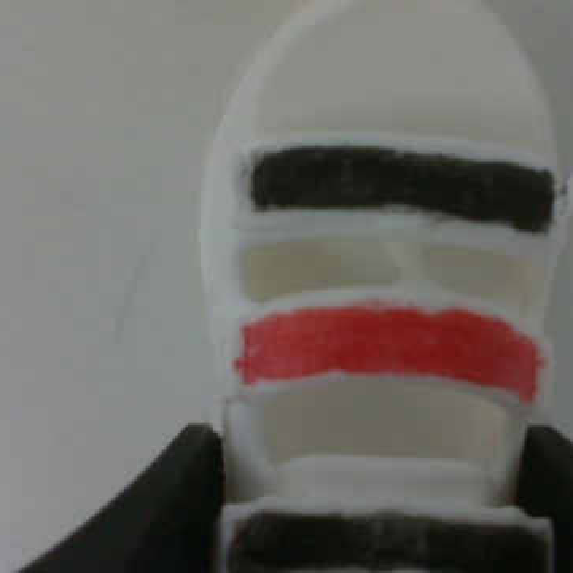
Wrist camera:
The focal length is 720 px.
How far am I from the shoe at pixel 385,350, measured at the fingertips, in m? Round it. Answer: 0.04 m, roughly.
